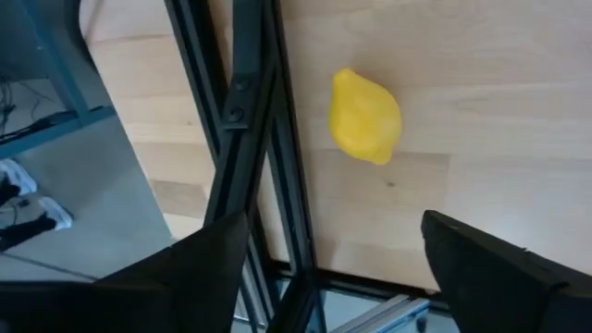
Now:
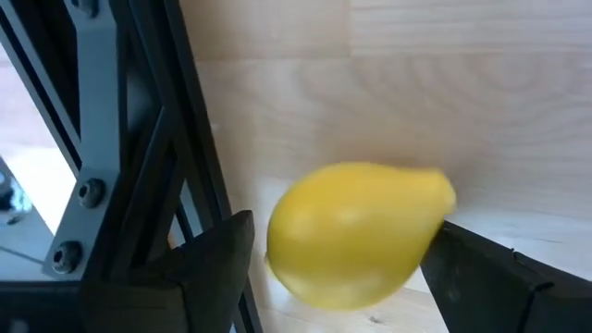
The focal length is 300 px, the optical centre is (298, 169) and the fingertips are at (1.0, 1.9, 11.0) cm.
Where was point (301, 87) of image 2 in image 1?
[345, 28]
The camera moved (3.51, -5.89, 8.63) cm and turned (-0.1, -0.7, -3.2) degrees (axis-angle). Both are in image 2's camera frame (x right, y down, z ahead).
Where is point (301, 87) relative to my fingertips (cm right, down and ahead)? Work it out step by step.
Match in image 1: (345, 28)
Lens distortion: small
With the camera's turn undone = (345, 28) rotated by (0.1, 0.7, 3.2) degrees = (357, 30)
Parallax in y = 30 - 87 = -57 px
Pixels from centre = 30 - 169 = -139 px
Depth = (focal length * move down - pixels from centre * move ahead) / parallax = (300 * (-5.89) - (-139) * 8.63) / (-57) = (-1767 - (-1199.57)) / (-57) = -567.43 / (-57) = 10.0 cm
Right of the camera = (x - centre x) * depth / focal length = (301 - 298) * 10.0 / 300 = 0.1 cm
Down from the camera = (y - centre y) * depth / focal length = (87 - 169) * 10.0 / 300 = -2.7 cm
From the fingertips = (right, down, depth) - fingertips = (0.1, -2.7, 10.0) - (1.0, 1.9, 11.0) = (-0.9, -4.6, -1.0) cm
If I closed now, would that point be between the fingertips? no
